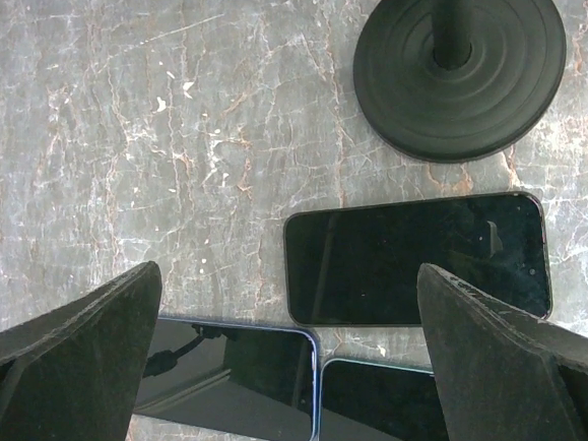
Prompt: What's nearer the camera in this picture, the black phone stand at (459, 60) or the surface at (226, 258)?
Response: black phone stand at (459, 60)

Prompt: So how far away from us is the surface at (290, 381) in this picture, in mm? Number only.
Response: 273

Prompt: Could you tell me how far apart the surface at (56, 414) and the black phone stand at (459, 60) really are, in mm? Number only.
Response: 230

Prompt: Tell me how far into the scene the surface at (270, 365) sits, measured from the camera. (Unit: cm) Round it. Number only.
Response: 28

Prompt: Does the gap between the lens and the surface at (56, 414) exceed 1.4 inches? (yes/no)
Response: yes

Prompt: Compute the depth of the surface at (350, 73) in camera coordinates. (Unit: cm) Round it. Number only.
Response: 27

